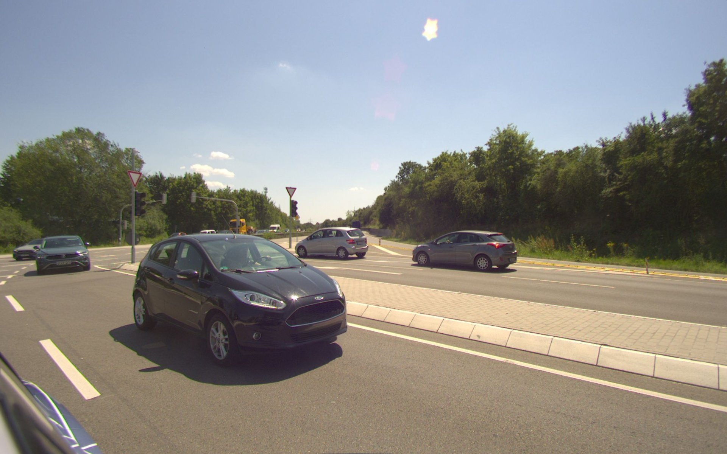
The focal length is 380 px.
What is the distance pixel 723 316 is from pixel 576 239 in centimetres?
2168

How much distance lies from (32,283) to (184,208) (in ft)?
208

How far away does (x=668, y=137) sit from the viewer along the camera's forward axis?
22827mm

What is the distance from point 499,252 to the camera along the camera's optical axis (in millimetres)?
13365

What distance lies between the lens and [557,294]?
851 cm

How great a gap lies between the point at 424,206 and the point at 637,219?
22.4 meters

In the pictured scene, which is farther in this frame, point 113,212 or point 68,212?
point 113,212

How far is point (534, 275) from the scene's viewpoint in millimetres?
12032

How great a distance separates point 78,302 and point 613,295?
38.2ft

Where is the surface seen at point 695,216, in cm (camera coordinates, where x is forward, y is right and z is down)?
(2241, 2000, -51)

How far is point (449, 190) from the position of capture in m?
39.5

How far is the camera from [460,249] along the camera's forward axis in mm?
14346

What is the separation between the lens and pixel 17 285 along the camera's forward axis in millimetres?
12101

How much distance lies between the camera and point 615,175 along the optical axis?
989 inches

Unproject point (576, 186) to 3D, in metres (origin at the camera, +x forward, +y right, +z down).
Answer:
(26.22, 15.16, -2.67)

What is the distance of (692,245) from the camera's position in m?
20.6

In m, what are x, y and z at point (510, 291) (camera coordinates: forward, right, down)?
(8.82, 3.58, 1.51)

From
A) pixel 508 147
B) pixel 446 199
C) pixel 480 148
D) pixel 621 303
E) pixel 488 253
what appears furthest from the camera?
pixel 446 199

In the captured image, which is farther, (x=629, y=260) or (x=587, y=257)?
(x=587, y=257)

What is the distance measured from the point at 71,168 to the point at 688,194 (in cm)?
6128

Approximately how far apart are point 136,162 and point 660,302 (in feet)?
232

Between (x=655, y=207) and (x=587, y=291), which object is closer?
(x=587, y=291)

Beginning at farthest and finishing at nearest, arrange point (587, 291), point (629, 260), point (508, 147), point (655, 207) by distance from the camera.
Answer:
1. point (508, 147)
2. point (655, 207)
3. point (629, 260)
4. point (587, 291)
